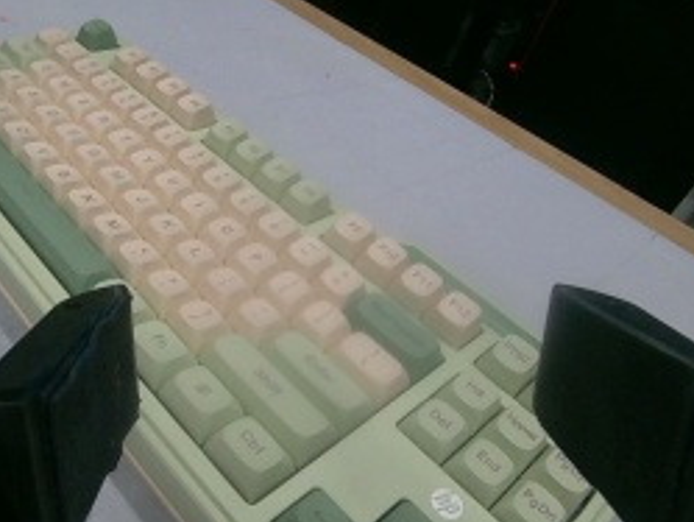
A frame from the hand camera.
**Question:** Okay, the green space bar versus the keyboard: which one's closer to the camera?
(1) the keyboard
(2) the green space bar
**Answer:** 1

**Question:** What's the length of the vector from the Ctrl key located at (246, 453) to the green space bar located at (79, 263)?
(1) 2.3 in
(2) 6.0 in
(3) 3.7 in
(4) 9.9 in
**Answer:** 3

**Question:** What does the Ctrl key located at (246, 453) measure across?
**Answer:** 0.7 in

